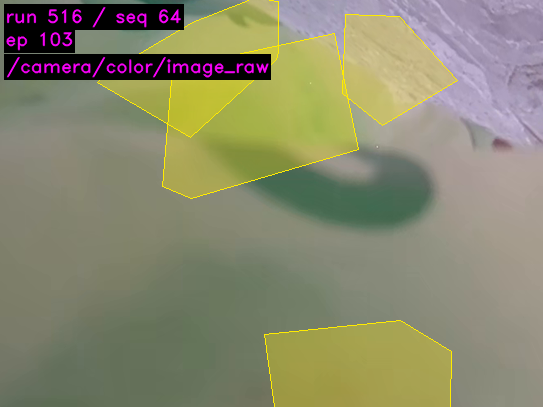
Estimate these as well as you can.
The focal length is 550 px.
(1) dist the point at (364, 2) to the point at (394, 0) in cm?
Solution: 2.1
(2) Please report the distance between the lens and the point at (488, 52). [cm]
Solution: 28.5
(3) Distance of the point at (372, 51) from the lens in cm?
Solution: 25.0
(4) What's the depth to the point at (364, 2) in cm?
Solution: 27.0
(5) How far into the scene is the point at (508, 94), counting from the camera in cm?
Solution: 27.1
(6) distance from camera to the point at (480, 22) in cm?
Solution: 29.9
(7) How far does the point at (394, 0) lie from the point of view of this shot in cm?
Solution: 28.1
